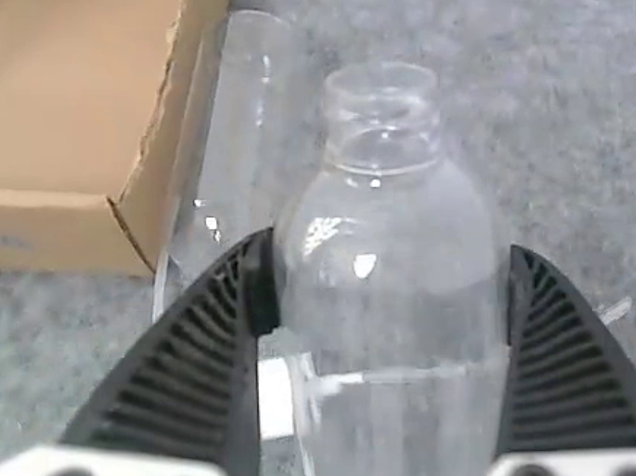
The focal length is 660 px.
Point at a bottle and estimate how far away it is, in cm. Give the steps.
Location: (369, 285)
Edges: (284, 280), (505, 280)
Size in pixels = 505 - 284 = 221 px
Actual size ≈ 4.3 cm
Depth = focal length × actual size / size in pixels = 660 × 4.3 / 221 = 12.8 cm
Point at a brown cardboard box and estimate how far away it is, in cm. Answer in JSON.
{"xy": [57, 175], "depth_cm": 25.5}
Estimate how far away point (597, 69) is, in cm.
30.6
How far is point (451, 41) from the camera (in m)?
0.310
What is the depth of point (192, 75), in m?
0.250
